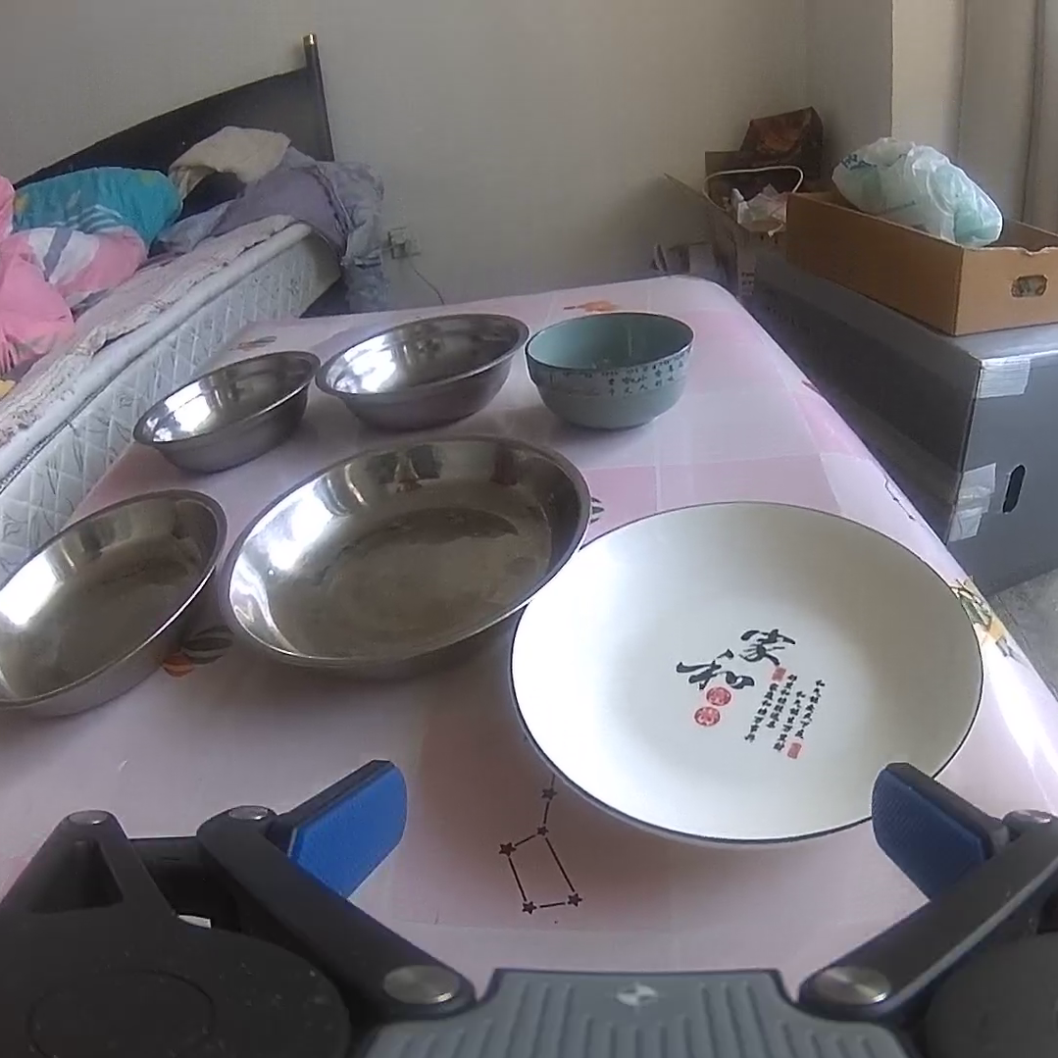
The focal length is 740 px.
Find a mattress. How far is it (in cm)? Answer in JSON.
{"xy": [19, 497], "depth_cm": 64.7}
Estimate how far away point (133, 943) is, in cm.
5.2
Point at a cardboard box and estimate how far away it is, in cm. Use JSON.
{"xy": [1027, 280], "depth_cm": 81.4}
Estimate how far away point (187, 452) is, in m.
0.483
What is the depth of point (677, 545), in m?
0.342
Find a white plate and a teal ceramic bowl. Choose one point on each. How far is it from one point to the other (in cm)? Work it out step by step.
White plate: at (722, 670), depth: about 30.1 cm
Teal ceramic bowl: at (607, 347), depth: about 51.7 cm
Offset in the image plane: about 22.1 cm
Depth offset = 51.7 - 30.1 = 21.6 cm
Total distance = sqrt(offset in the image plane^2 + depth offset^2) = sqrt(22.1^2 + 21.6^2) = 30.9 cm
